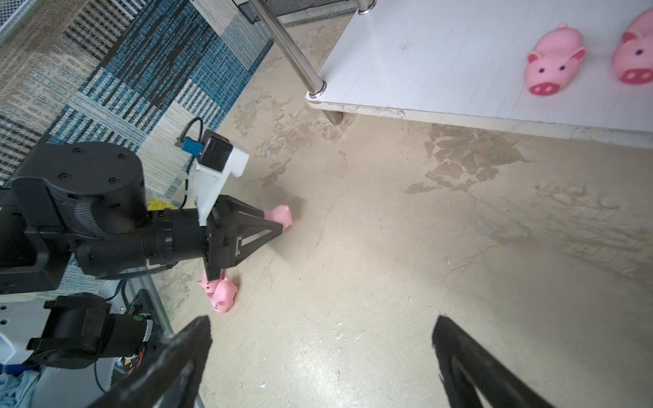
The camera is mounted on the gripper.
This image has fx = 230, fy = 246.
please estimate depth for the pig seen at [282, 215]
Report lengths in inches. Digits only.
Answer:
13.4
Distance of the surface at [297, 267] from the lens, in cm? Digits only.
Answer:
32.2
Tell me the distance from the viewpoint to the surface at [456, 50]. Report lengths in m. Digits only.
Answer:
0.250
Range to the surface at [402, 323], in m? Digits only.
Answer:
0.232
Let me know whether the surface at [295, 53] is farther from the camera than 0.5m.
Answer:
no
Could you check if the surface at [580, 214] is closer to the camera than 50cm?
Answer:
yes
